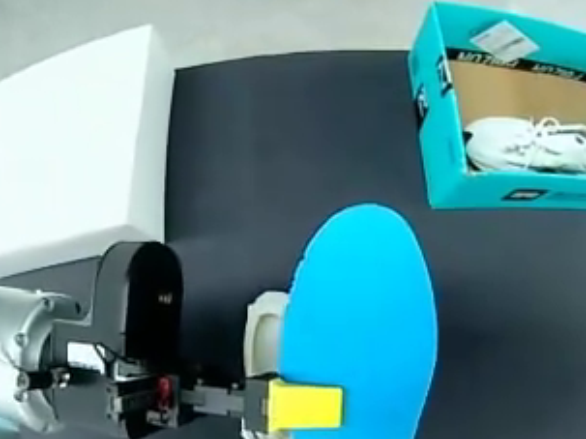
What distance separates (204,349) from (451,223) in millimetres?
411

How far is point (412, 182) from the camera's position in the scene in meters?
0.601

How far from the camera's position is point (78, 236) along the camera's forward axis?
1.573ft

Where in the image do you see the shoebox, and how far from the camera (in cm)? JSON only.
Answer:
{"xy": [436, 126], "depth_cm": 53.0}

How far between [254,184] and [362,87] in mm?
236

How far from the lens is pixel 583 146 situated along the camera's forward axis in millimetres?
497

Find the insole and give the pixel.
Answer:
(360, 397)

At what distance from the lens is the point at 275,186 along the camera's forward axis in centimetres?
61.0

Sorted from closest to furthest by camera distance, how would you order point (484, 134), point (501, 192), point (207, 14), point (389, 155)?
1. point (501, 192)
2. point (484, 134)
3. point (389, 155)
4. point (207, 14)

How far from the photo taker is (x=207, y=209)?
60.7 centimetres

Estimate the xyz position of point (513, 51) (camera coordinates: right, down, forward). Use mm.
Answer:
(352, -317, 597)

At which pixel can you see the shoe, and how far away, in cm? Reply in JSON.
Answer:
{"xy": [265, 329], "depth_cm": 48.2}

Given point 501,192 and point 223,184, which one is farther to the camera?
point 223,184

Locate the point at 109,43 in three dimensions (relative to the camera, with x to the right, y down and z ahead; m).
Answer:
(-0.293, -0.276, 0.536)

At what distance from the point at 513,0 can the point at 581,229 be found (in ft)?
5.523

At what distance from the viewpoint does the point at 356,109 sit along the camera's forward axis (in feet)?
2.093

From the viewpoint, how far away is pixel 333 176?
0.609 meters

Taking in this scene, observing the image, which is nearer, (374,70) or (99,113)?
(99,113)

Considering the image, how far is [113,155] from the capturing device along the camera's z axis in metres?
0.484

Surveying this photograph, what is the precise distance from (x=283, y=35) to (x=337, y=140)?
120.4 centimetres
